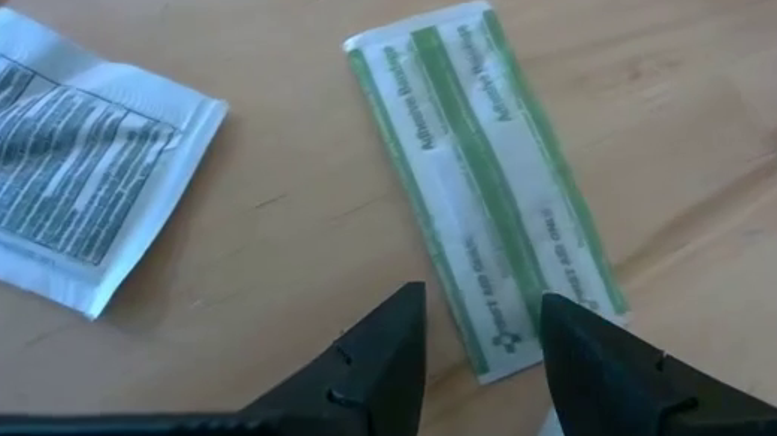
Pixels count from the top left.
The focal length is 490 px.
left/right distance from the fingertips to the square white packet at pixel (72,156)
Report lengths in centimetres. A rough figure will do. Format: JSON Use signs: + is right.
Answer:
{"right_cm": -9}
